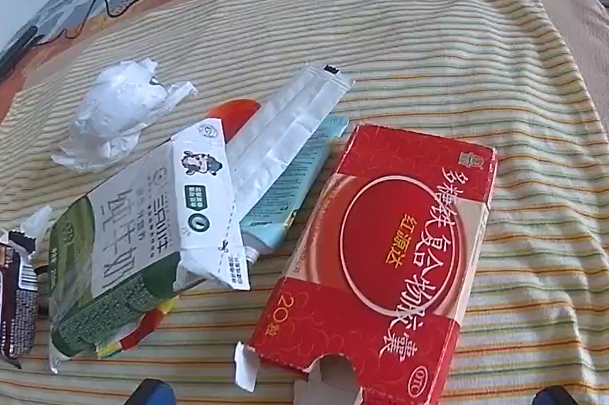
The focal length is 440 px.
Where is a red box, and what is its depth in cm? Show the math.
Position in the image: (382, 276)
Edge pixels: (289, 265), (463, 315)
Size in pixels = √((463 − 289)² + (315 − 265)²) = 181 px
Real size ≈ 7.8 cm
Depth = focal length × real size / size in pixels = 440 × 7.8 / 181 = 19.0 cm
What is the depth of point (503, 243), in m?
0.202
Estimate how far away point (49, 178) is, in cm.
29.9
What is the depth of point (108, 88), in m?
0.231
